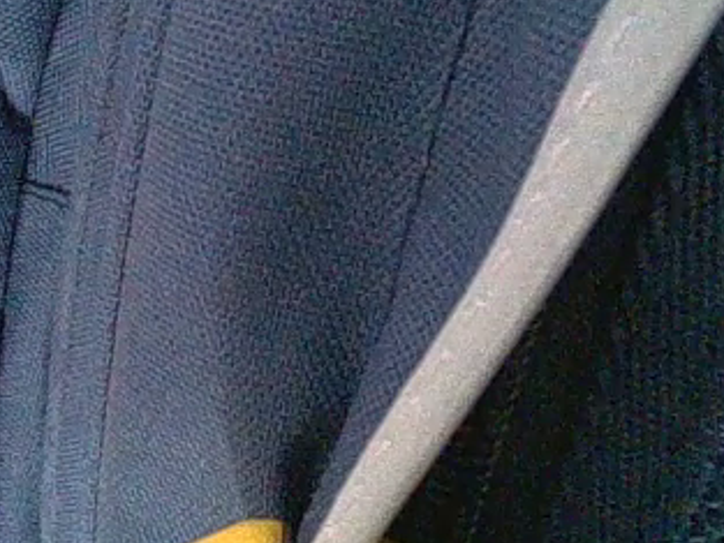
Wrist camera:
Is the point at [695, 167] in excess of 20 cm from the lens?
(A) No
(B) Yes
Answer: A
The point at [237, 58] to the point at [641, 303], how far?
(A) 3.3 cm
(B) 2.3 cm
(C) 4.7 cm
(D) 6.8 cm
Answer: C
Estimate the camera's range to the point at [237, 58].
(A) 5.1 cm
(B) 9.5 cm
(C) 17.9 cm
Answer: B
